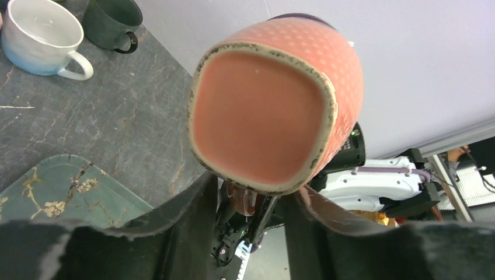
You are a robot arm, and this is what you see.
which closer to fingertip, the coral-pink mug or the blossom-patterned tray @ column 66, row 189 Answer: The coral-pink mug — that one's closer.
Does the TCP fall short of the handle @ column 64, row 73 after 5 inches along its heading? Answer yes or no. Answer: yes
Is the handle @ column 64, row 73 on the left or right of the gripper as seen in the photo? Answer: Left, that's it.
